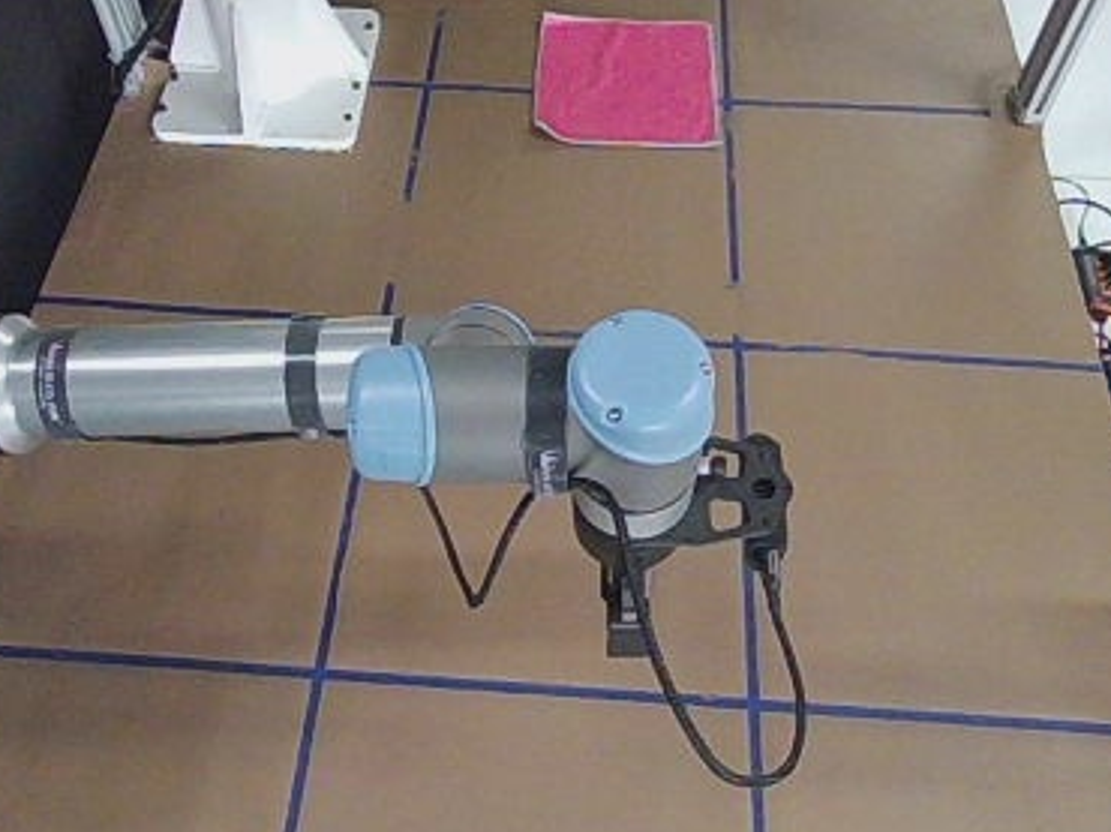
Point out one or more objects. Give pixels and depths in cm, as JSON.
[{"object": "white pedestal column", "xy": [256, 55], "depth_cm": 136.2}]
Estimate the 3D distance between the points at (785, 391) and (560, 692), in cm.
41.3
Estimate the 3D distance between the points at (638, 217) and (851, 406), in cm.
34.5
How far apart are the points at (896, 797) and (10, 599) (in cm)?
83.3
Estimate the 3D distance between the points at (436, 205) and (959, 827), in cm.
86.1
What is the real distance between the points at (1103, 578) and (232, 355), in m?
0.856
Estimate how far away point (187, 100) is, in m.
1.438
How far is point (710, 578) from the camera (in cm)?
107.2
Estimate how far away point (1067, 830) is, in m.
0.940
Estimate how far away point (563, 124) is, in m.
1.429
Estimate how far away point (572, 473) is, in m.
0.586
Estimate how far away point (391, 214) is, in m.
1.346
